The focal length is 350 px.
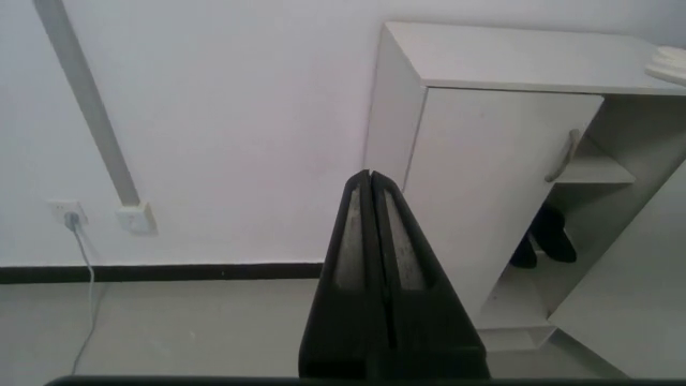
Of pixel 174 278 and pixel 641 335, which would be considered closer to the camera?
pixel 641 335

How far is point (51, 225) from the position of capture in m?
0.98

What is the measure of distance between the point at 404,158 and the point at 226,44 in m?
0.45

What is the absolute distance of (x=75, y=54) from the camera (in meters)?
0.70

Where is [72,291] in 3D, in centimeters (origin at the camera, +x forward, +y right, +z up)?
(111.4, -85.8, -30.1)

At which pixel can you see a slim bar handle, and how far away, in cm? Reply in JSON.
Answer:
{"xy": [563, 156], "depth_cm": 57.4}

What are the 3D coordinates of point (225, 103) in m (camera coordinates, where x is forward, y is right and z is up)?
(0.797, -0.263, 0.212)

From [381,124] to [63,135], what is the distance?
734mm

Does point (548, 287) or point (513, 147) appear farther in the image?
point (548, 287)

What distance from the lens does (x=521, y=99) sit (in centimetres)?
49.9

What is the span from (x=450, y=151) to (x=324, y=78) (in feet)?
1.20

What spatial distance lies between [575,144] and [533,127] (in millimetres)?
77

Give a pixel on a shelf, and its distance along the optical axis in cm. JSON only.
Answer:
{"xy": [601, 173], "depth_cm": 77.0}

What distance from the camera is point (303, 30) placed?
2.345 feet

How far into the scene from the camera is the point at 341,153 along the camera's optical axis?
91.0 centimetres

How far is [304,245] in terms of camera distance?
112.3cm

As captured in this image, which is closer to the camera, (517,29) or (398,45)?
(398,45)

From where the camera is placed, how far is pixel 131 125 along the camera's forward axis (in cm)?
81.3

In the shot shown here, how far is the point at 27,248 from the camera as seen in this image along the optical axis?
1033 mm
